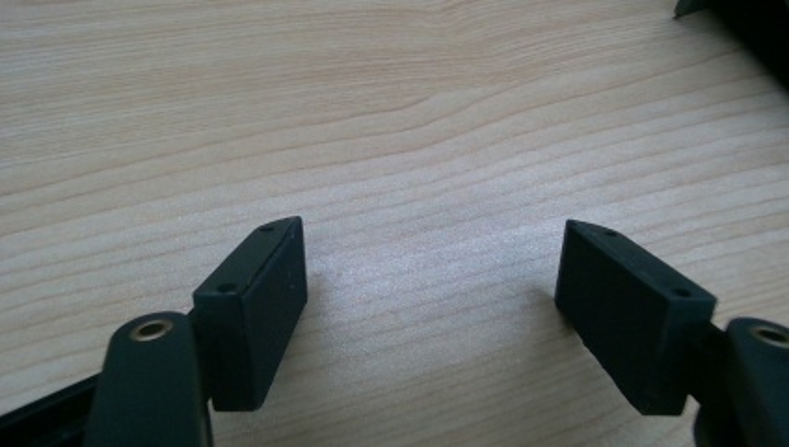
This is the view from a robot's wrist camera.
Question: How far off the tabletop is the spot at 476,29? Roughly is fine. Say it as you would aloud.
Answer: Zero millimetres.

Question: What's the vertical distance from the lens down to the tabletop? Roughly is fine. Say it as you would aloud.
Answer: One hundred eight millimetres.

